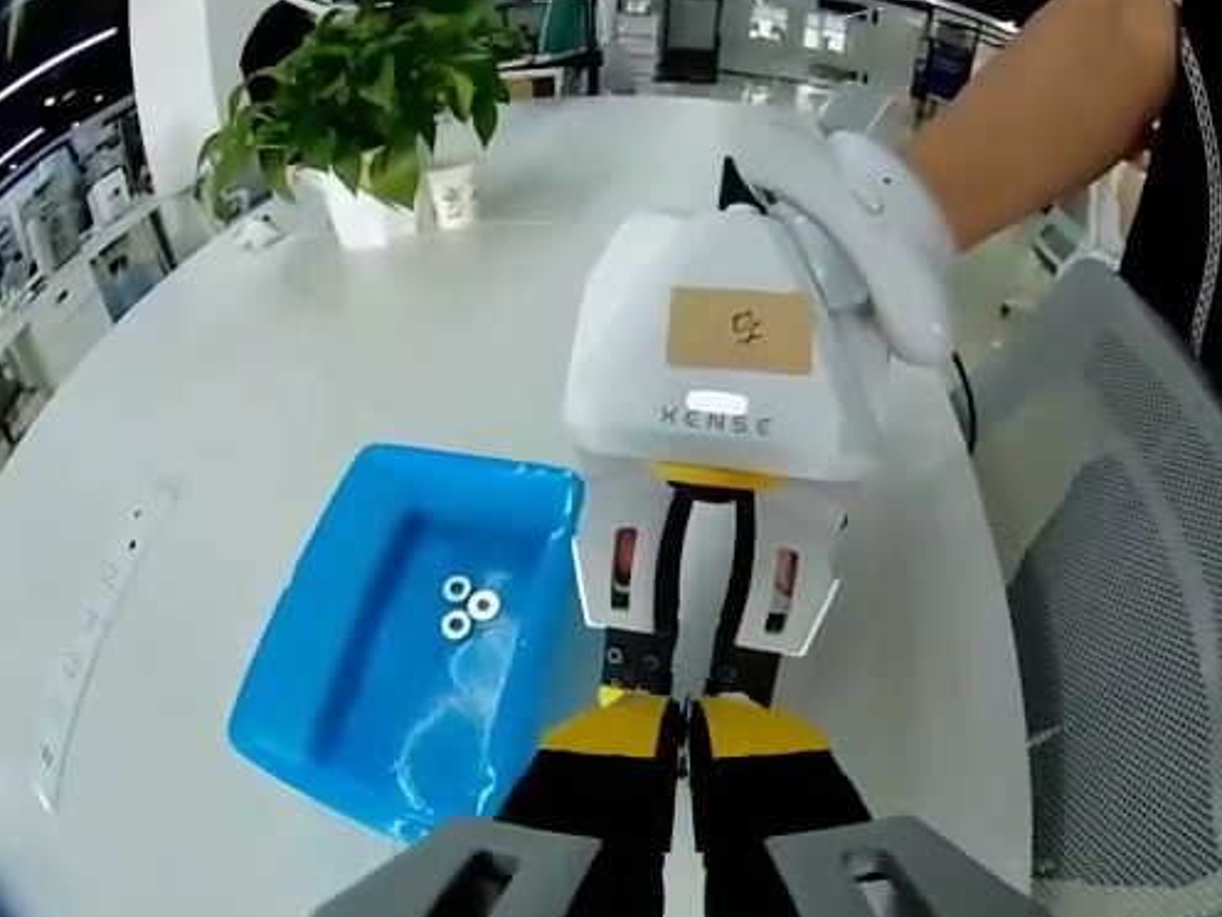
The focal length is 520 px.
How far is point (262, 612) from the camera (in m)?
0.213
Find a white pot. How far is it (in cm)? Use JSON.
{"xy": [365, 225], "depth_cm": 49.6}
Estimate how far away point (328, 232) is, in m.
0.564
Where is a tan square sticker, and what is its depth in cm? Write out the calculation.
Position in the image: (723, 326)
Endpoints: (669, 327), (812, 333)
Size in the image = √((812 - 669)² + (333 - 327)²) = 143 px
True size ≈ 2.5 cm
Depth = focal length × true size / size in the image = 520 × 2.5 / 143 = 9.1 cm
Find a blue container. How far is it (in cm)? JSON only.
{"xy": [410, 730], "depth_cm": 18.6}
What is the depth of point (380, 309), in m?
0.414
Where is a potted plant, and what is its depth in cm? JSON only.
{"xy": [392, 77], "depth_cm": 30.8}
